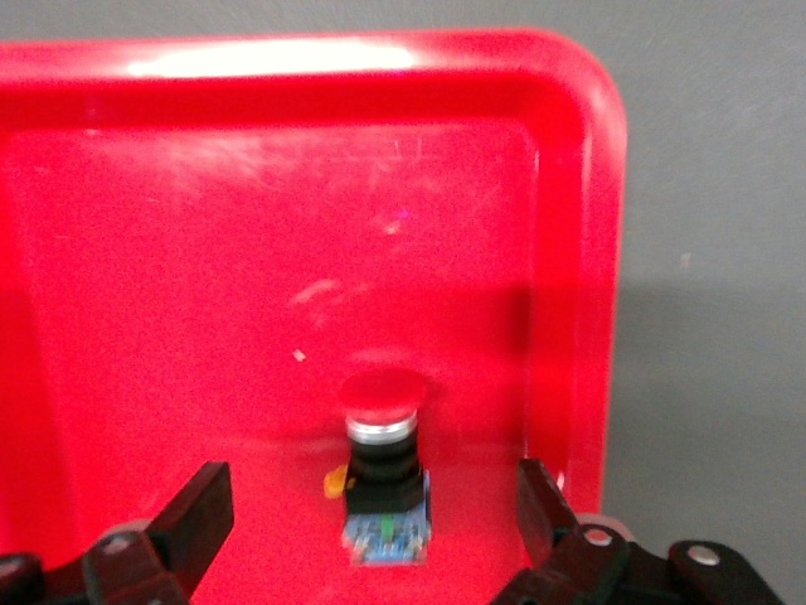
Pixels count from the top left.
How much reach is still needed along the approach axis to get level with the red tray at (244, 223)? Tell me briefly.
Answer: Around 5 cm forward.
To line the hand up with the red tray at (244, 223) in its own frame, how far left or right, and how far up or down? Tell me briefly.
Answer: Move 6 cm to the left and 9 cm up.
